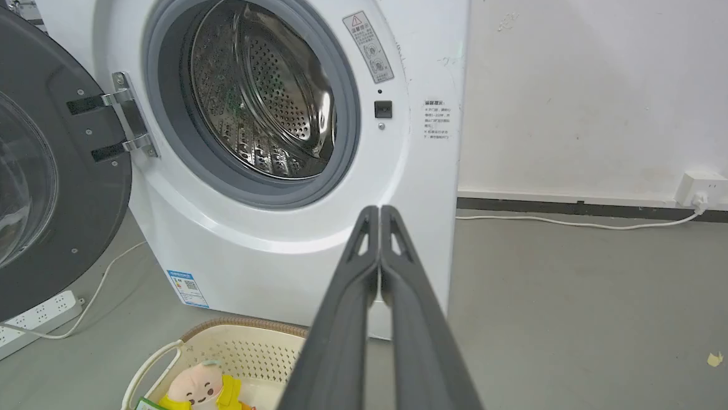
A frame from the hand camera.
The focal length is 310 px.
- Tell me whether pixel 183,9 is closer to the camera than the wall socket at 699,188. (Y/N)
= Y
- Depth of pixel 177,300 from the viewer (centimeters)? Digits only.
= 79.3
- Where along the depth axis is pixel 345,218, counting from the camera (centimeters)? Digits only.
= 49.6
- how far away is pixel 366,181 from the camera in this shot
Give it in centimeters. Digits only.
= 45.8
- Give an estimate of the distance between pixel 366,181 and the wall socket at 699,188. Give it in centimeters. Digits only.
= 97.0
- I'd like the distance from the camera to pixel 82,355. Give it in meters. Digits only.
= 0.667
